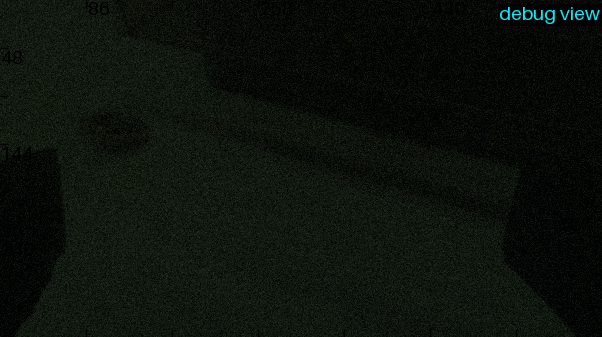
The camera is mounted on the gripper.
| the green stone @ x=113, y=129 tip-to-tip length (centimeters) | 3.7 |
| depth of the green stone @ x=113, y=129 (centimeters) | 24.5 |
